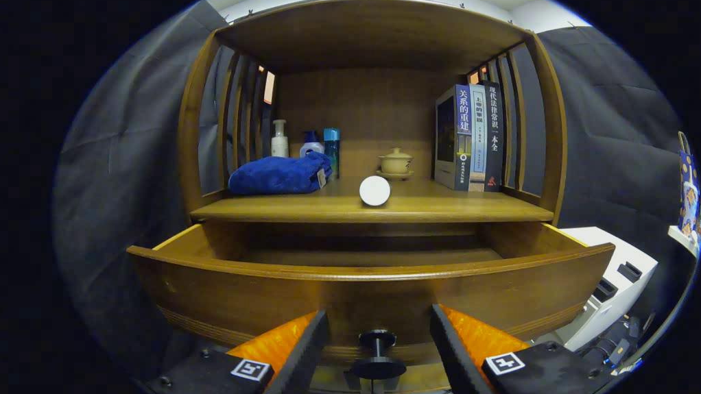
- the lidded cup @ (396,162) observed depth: 526 mm
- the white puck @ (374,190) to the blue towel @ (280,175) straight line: 192 mm
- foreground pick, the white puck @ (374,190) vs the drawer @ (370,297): the drawer
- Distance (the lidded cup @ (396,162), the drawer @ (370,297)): 445 mm
